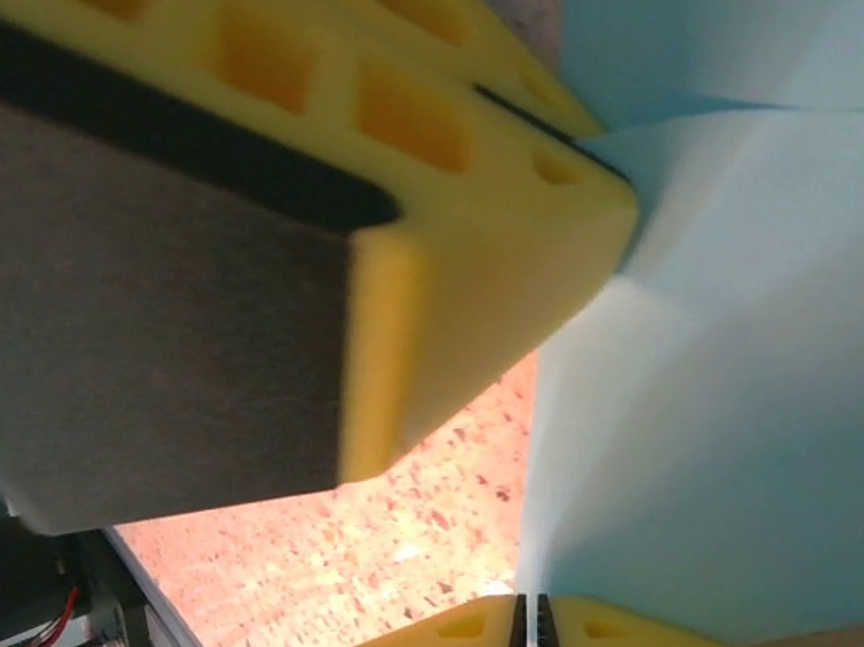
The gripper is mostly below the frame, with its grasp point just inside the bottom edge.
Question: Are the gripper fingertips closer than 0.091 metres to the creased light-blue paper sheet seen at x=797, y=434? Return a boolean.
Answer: True

